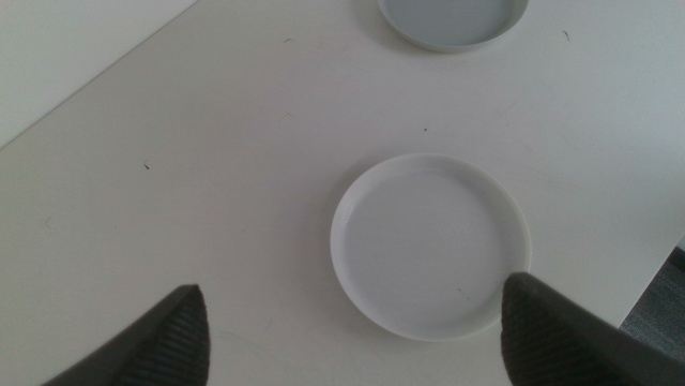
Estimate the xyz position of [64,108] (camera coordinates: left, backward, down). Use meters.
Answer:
(0.339, -0.583, -0.104)

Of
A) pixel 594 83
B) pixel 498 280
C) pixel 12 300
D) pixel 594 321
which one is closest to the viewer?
pixel 594 321

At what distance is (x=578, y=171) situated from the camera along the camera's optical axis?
0.502m

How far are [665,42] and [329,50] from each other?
0.396 meters

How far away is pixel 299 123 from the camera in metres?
0.554

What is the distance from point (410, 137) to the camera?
53.6 centimetres

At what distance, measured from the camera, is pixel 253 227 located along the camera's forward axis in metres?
0.499

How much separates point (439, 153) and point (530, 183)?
10.0cm

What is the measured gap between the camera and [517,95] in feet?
1.804

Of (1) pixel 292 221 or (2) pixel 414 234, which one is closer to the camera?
(2) pixel 414 234

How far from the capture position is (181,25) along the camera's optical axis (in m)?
0.633

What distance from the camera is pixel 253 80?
0.587 metres

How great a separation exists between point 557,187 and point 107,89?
529 mm

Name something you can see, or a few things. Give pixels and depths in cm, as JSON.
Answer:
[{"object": "white bowl", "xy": [430, 246], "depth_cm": 46.4}, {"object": "grey-blue bowl", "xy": [452, 16], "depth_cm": 60.9}]

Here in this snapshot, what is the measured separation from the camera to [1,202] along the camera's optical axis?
0.532 metres

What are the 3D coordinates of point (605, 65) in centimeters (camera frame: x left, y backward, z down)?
(-29.6, -55.9, -14.9)

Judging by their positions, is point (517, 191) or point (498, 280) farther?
point (517, 191)

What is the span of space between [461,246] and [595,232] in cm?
13.3
